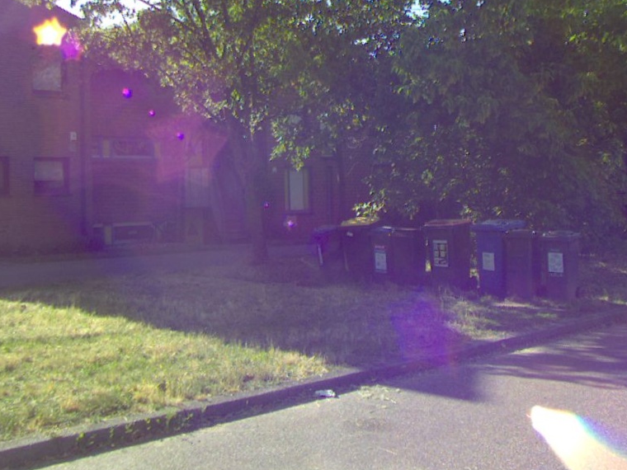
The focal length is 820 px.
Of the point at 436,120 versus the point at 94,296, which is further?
the point at 436,120

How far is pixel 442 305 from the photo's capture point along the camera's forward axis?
10487 mm

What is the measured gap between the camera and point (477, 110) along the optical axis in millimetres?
9819

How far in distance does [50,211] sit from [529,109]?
15889mm

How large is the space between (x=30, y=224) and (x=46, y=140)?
2.35 metres

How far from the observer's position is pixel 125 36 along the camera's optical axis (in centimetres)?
1375

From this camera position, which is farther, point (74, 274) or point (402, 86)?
point (74, 274)

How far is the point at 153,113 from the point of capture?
27.6m

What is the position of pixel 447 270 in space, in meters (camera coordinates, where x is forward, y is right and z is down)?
(12.64, 1.99, 0.50)

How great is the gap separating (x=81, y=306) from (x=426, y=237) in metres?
5.44

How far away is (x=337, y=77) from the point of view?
1219 cm

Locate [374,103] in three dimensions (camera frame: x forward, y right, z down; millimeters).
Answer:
(11642, 840, -1797)

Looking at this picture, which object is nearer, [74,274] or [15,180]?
[74,274]

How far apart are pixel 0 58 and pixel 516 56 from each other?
1552cm

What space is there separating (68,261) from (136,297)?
26.3 feet

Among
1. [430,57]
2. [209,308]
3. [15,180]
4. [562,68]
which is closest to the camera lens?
[430,57]

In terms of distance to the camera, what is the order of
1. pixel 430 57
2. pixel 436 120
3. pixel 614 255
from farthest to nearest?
pixel 614 255 > pixel 436 120 > pixel 430 57

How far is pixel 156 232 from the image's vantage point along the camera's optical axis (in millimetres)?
28089

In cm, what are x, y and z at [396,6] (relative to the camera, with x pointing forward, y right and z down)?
(1986, 199, -537)

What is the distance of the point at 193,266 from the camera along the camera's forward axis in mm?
16869

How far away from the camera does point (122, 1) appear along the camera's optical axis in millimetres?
14726

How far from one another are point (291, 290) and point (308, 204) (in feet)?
60.7

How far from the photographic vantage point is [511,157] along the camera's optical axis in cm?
1373
